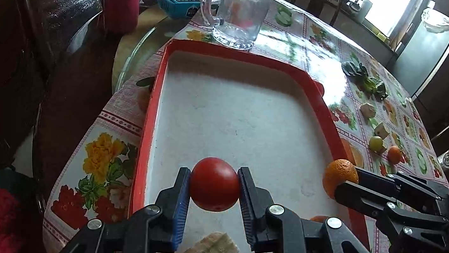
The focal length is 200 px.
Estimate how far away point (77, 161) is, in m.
0.139
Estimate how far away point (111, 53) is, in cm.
27.5
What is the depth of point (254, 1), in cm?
25.1
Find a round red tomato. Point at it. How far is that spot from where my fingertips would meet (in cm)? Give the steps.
Where the fingertips would meet: at (213, 173), depth ≈ 13.1 cm
Round red tomato: at (214, 184), depth ≈ 10.4 cm
Forward = object depth - fingertip depth = 10.4 - 13.1 = -2.7 cm
Right of the fingertips ≈ 0.1 cm
Down from the fingertips ≈ -0.1 cm
Total distance = sqrt(forward^2 + right^2 + down^2) = sqrt((-2.7)^2 + 0.1^2 + (-0.1)^2) = 2.7 cm
